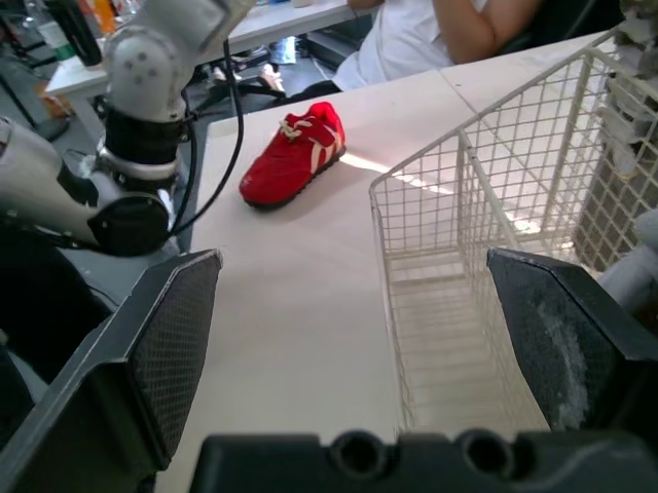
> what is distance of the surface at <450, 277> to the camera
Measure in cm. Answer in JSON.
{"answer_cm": 35.5}
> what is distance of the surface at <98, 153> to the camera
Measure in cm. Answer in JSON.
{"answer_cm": 33.0}
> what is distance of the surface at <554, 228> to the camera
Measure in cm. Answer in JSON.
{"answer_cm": 34.2}
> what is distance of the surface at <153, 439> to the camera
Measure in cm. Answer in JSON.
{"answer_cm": 6.6}
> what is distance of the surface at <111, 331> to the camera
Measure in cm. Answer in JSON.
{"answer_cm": 6.2}
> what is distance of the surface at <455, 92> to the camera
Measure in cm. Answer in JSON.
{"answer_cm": 61.0}
